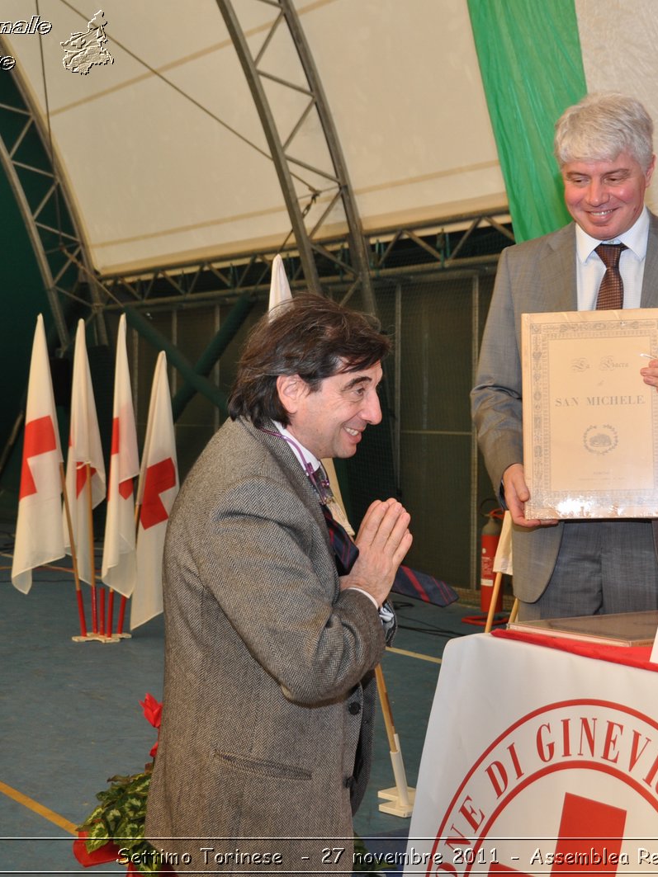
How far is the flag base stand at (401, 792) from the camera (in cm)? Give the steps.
Opposite edges: (398, 734), (381, 812)
Real size ≈ 26.6 cm
Apparent size = sqrt((398 - 381)^2 + (812 - 734)^2) = 80 px
Focal length ≈ 1070 px
Depth = focal length * real size / apparent size = 1070 * 26.6 / 80 = 355.8 cm
